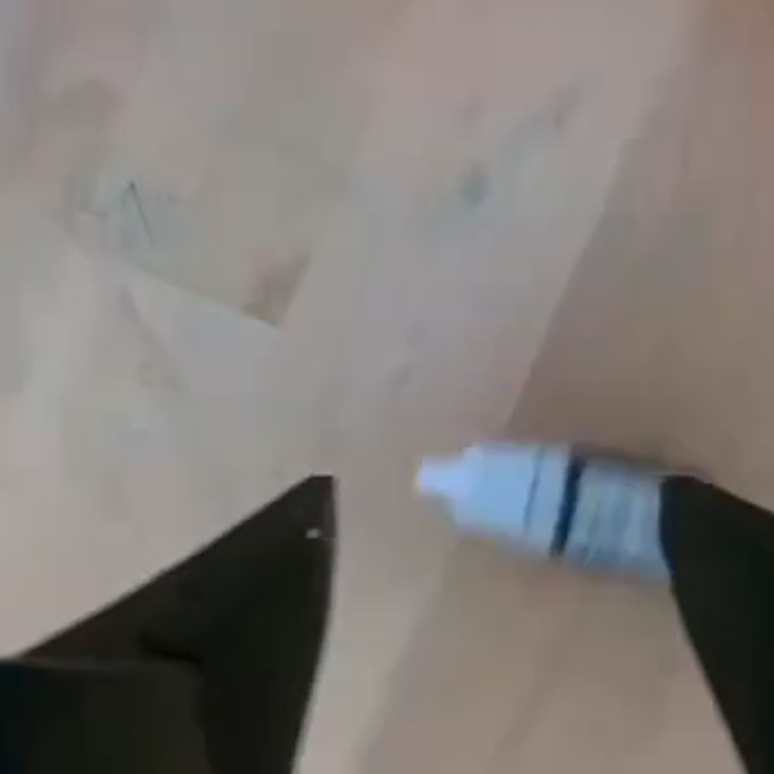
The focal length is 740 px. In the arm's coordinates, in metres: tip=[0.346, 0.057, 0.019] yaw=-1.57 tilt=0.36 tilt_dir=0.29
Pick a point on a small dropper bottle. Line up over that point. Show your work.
Small dropper bottle: at (564, 509)
Spot straight below the gripper: (498, 482)
Error right in the image ≈ 0.011 m
Error up in the image ≈ -0.004 m
Image right, in the arm's axes = (cos(yaw), sin(yaw)) = (cos(-1.57), sin(-1.57)) = (0.001, -1.000)
Image up, in the arm's axes = (-sin(yaw), cos(yaw)) = (1.000, 0.001)
Move = error right · image right + error up · image up = 0.011 · (0.001, -1.000) + (-0.004) · (1.000, 0.001) = (-0.004, -0.011) m
Goal = tip + move = (0.346, 0.057) + (-0.004, -0.011) = (0.342, 0.046) m
Distance to move = √((-0.004)² + (-0.011)²) = 0.012 m
Lined up before moving (within 0.02 m)? 0.012 < 0.02, so yes
